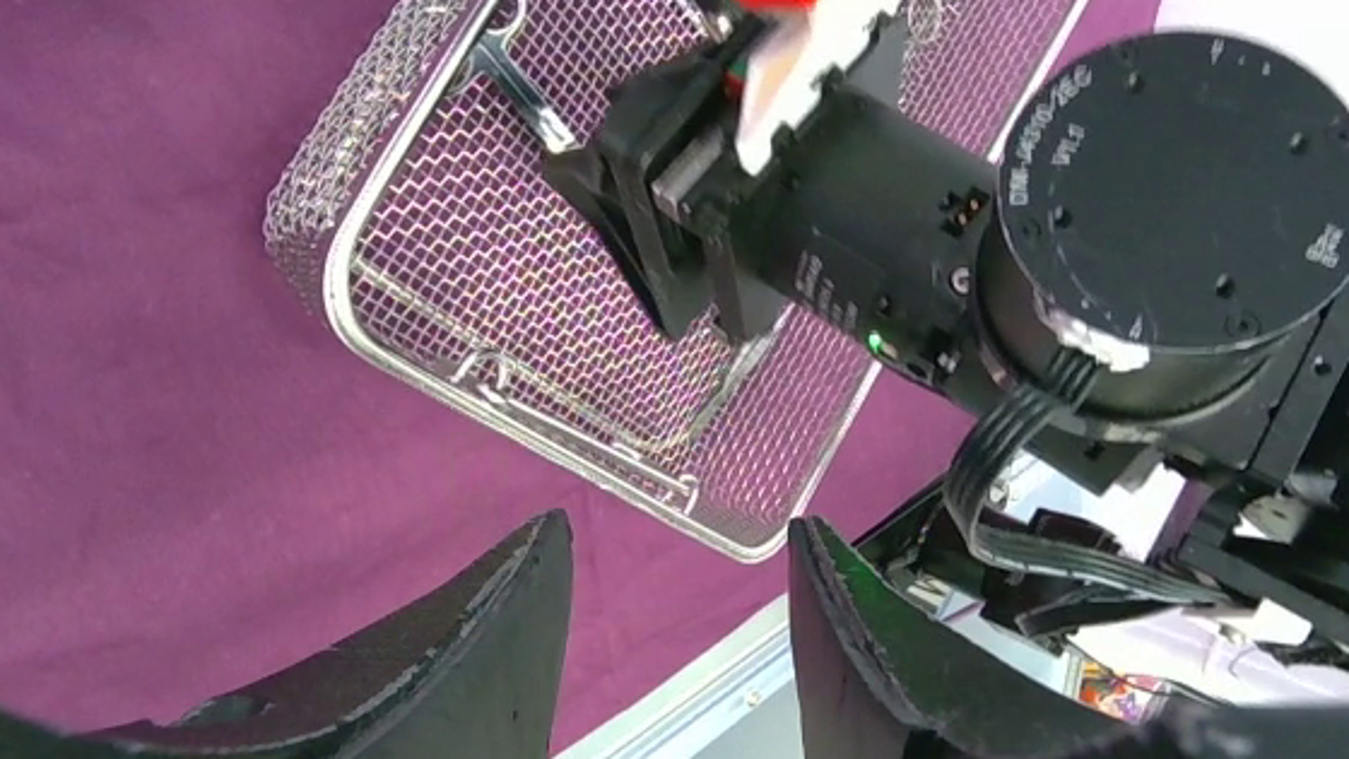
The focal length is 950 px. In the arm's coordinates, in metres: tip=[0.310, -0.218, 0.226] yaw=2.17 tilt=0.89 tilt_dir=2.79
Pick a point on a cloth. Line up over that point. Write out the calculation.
Cloth: at (198, 495)
Going straight down, the gripper lands at: (221, 281)
Gap right in the picture ≈ -0.019 m
Gap up in the picture ≈ -0.067 m
Picture right, in the arm's axes = (cos(yaw), sin(yaw)) = (cos(2.17), sin(2.17)) = (-0.564, 0.826)
Picture up, in the arm's axes = (-sin(yaw), cos(yaw)) = (-0.826, -0.564)
Move = gap right · picture right + gap up · picture up = -0.019 · (-0.564, 0.826) + (-0.067) · (-0.826, -0.564) = (0.066, 0.022) m
Goal = tip + move = (0.310, -0.218) + (0.066, 0.022) = (0.376, -0.196) m
Length of the move = √(0.066² + 0.022²) = 0.070 m
Lined up already (within 0.02 m)? 0.070 ≥ 0.02, so no
